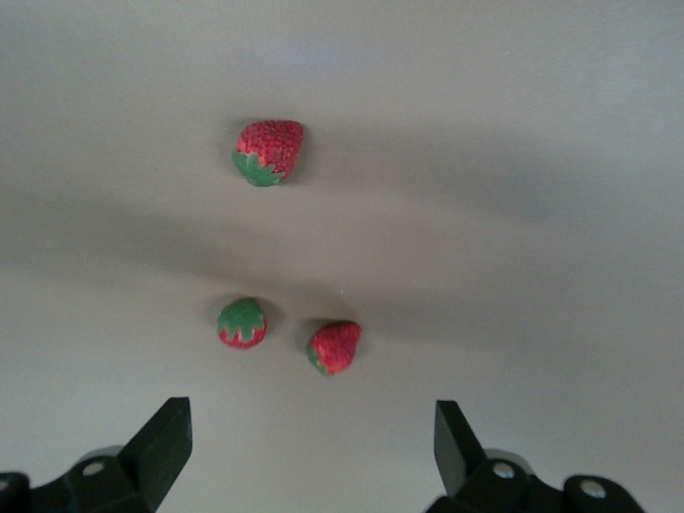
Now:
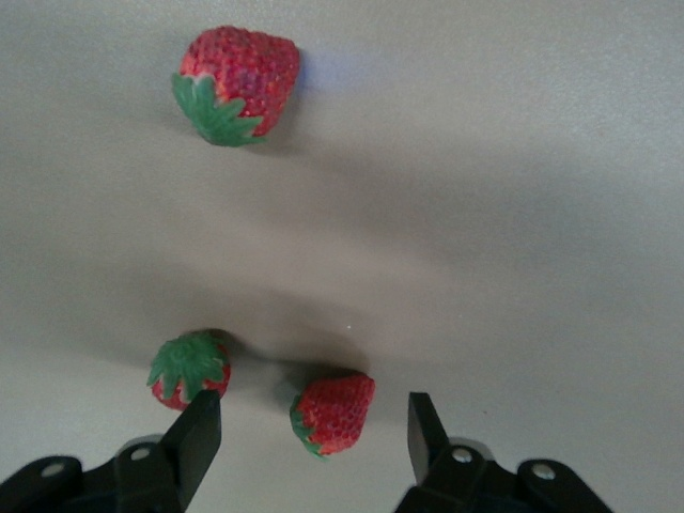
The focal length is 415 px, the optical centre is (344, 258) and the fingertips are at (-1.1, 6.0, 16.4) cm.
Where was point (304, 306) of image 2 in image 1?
[311, 280]
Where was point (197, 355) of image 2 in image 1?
[246, 313]
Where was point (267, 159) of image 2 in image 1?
[286, 189]
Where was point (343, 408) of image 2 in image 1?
[340, 344]
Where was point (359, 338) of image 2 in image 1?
[349, 298]
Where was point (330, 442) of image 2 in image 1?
[333, 366]
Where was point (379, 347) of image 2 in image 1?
[363, 303]
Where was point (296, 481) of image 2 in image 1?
[311, 394]
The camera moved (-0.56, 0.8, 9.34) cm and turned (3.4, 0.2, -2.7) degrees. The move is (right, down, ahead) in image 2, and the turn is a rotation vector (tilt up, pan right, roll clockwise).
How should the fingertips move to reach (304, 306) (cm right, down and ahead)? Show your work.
Match in image 1: (311, 280)
Lens distortion: small
With the camera's turn undone = (311, 280) rotated by (-3.4, -0.2, 2.7) degrees = (308, 303)
Disparity in x = 308 - 304 = 4 px, too small to triangulate
Depth by eye ≈ 17.1 cm
Right of the camera = (x - centre x) · depth / focal length = (304 - 344) · 17.1 / 415 = -1.6 cm
Down from the camera = (y - centre y) · depth / focal length = (306 - 258) · 17.1 / 415 = 2.0 cm
Offset = (right, down, depth) - fingertips = (-1.6, 2.0, 17.1) - (-1.1, 6.0, 16.4) = (-0.5, -4.0, 0.7) cm
Between the fingers? no
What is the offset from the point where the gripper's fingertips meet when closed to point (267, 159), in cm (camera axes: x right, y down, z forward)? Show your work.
Match in image 1: (286, 189)
Lens distortion: small
With the camera's turn undone = (286, 189) rotated by (-3.4, -0.2, 2.7) degrees = (288, 211)
Disparity in y = 211 - 159 = 52 px
Pixels from centre = 211 - 258 = -47 px
Depth = (focal length · move down - pixels from centre · move ahead) / disparity = (415 · 0.8 - (-47) · 9.34) / 52 = (332 - (-438.98)) / 52 = 770.98 / 52 = 14.8 cm
Right of the camera = (x - centre x) · depth / focal length = (267 - 344) · 14.8 / 415 = -2.7 cm
Down from the camera = (y - centre y) · depth / focal length = (159 - 258) · 14.8 / 415 = -3.5 cm
Offset = (right, down, depth) - fingertips = (-2.7, -3.5, 14.8) - (-1.1, 6.0, 16.4) = (-1.6, -9.5, -1.6) cm
Between the fingers? no
